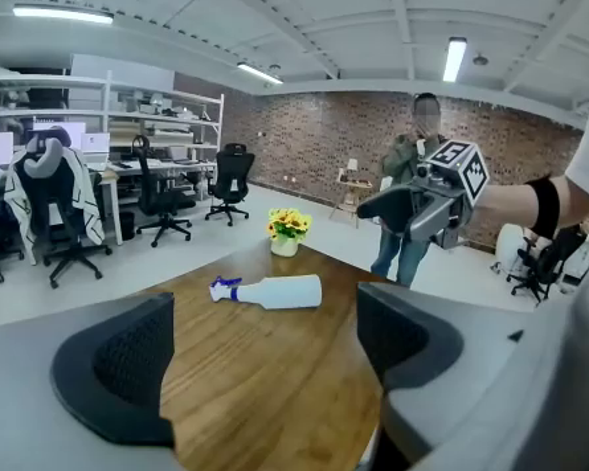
At which pixel can you see a bottle, and how far away, in centimetres?

<283, 291>, 50 centimetres

